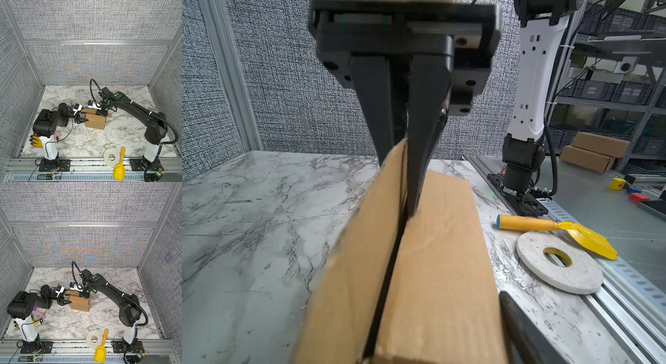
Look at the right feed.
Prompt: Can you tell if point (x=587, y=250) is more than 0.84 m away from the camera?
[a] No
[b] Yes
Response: [a]

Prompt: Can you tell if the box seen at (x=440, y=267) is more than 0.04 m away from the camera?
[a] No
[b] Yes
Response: [b]

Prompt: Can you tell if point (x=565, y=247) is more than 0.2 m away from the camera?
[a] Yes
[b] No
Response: [a]

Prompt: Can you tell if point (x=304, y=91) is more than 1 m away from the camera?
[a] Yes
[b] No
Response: [b]

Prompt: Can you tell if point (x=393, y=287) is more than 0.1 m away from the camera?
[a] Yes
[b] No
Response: [b]

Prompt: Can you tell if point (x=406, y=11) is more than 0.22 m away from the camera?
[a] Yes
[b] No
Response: [b]

